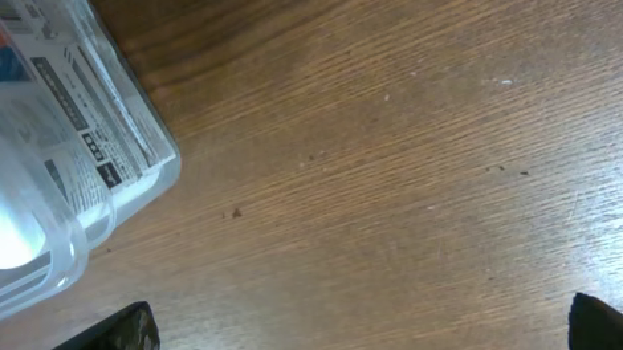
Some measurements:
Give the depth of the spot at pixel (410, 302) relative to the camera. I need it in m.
0.238 meters
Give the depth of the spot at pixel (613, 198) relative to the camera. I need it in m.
0.196 meters
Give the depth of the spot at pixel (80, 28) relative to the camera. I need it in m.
0.204 meters
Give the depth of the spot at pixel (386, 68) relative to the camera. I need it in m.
0.201 meters
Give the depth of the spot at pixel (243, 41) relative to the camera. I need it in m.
0.212 meters
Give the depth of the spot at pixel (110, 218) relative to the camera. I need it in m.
0.175 meters
